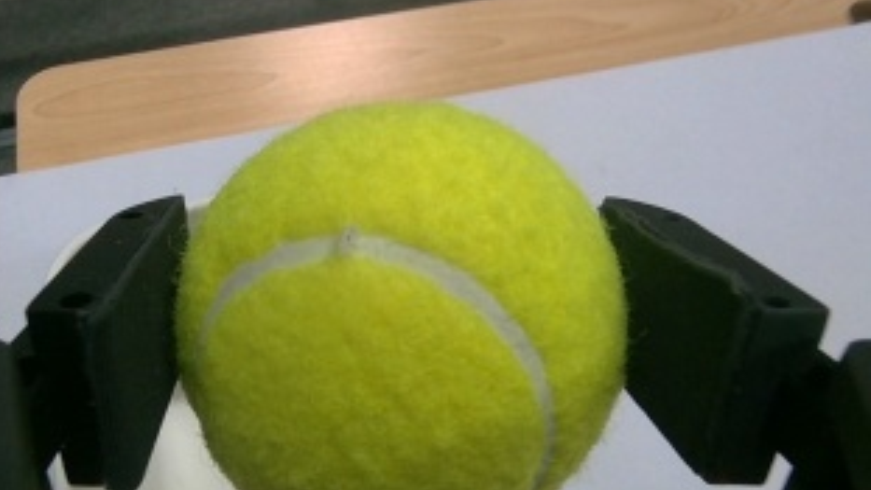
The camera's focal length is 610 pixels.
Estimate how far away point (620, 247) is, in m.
0.102
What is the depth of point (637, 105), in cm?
33.1
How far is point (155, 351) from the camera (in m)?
0.092
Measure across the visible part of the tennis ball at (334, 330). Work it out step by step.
Actual size: about 6.7 cm
Opposite edges: (177, 330), (623, 330)
Size in pixels = 623 - 177 = 446 px
